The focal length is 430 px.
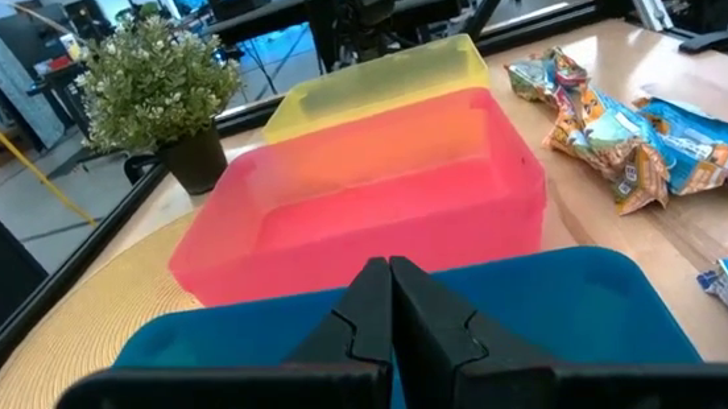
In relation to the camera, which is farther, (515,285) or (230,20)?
(230,20)

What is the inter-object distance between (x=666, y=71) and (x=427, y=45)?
0.28 meters

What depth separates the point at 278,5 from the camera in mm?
1061

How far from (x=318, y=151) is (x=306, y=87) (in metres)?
0.24

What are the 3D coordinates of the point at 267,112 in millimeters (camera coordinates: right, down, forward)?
(-166, -157, 722)

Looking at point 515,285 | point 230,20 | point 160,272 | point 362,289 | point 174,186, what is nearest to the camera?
point 362,289

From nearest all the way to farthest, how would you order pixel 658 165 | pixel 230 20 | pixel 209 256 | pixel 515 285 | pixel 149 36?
pixel 515 285
pixel 658 165
pixel 209 256
pixel 149 36
pixel 230 20

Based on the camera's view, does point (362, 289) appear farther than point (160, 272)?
No

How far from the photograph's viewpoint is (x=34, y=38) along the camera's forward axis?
3608mm

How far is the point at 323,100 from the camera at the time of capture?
1.991 feet

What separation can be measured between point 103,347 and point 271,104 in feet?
1.65

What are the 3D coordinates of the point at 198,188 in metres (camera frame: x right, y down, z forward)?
(-0.216, -0.021, 0.546)

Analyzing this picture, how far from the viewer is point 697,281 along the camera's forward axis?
23.6cm

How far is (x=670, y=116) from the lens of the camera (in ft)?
1.05

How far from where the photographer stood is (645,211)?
29.0 cm

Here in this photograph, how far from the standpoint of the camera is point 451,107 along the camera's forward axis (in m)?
0.39

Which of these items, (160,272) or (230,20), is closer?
(160,272)

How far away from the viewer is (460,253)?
26.1 cm

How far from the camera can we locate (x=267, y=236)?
403 millimetres

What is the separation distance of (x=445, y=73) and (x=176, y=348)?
453mm

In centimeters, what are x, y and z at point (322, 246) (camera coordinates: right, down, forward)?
(-2.6, 2.5, 26.0)

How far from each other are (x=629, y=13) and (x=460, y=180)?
43.1cm

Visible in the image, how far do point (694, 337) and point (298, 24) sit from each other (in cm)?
106.8
